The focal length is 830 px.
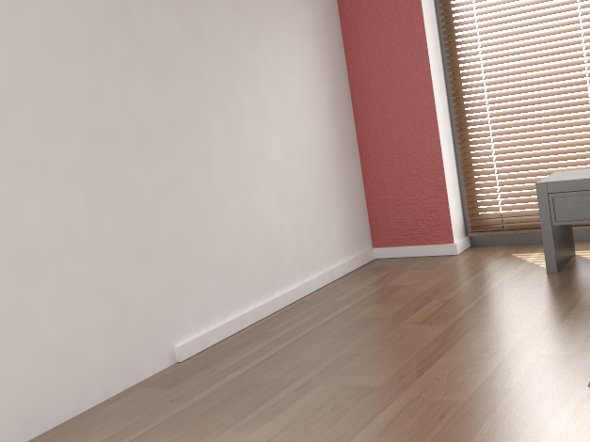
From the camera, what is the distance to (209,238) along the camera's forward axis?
3.55 m

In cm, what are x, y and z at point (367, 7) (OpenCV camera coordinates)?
(41, -120, 467)

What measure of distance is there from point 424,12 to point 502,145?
2.77 ft

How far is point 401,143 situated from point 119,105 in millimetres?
2035

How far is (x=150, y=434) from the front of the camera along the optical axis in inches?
101

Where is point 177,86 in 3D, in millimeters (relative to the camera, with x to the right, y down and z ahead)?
(-487, -559, 3425)

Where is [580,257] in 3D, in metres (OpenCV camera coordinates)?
(1.40, 0.18, 4.13)

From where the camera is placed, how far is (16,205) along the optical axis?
8.74ft

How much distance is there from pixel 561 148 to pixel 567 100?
255 mm

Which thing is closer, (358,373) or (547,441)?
(547,441)

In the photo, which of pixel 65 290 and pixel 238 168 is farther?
pixel 238 168

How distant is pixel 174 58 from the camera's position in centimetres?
342

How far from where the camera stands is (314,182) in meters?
4.38

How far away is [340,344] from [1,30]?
1.66 m

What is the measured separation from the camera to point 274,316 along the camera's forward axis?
12.6 feet

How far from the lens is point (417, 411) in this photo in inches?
95.4

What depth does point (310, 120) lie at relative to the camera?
4.38 metres

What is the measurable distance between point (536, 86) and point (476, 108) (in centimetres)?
34

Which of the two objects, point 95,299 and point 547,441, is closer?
point 547,441

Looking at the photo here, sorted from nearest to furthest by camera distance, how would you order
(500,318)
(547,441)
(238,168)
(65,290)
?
(547,441)
(65,290)
(500,318)
(238,168)

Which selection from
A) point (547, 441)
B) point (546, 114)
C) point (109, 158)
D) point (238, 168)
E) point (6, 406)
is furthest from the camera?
point (546, 114)

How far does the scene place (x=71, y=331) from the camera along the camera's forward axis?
9.31 feet

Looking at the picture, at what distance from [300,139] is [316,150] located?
168mm
